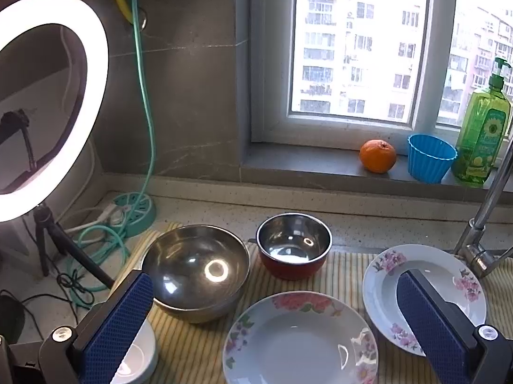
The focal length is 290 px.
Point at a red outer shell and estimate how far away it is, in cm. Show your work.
Location: (295, 270)
Opposite edges: (264, 264), (317, 270)
Size in pixels = √((317 − 264)² + (270 − 264)²) = 53 px
Actual size ≈ 7.5 cm
Distance from the camera = focal length × actual size ÷ size in pixels = 290 × 7.5 ÷ 53 = 41.0 cm
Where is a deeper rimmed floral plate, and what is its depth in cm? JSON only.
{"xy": [443, 274], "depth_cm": 40.0}
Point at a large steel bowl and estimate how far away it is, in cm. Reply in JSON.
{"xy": [196, 270], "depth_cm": 37.8}
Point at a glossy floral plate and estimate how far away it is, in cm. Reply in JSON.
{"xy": [300, 359], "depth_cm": 31.0}
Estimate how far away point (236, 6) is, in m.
0.410
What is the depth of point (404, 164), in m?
0.604
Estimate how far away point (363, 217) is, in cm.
58.5
